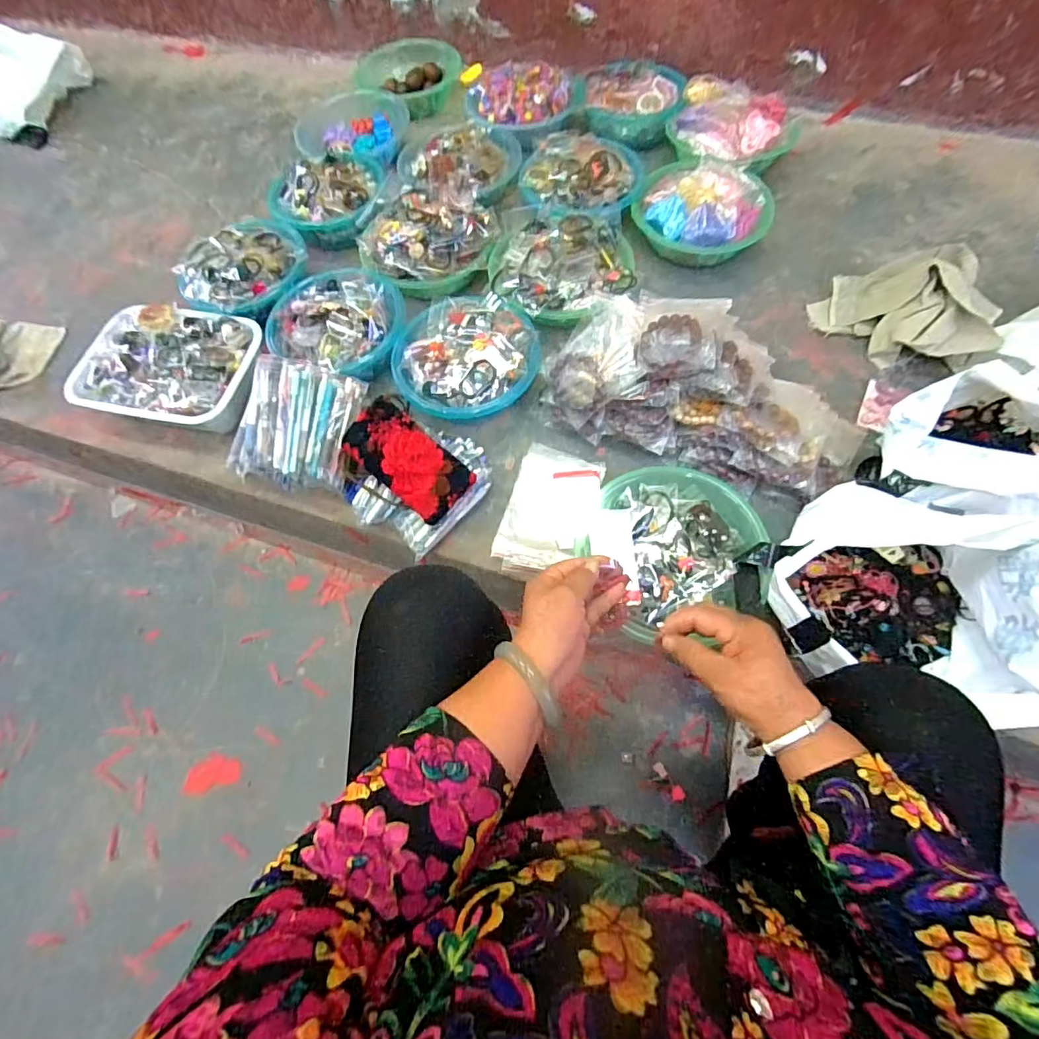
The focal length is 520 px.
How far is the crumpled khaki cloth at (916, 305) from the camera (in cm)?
81.2
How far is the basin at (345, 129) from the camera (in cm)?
110.1
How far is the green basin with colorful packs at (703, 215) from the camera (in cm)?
91.2
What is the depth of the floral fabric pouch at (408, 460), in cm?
71.0
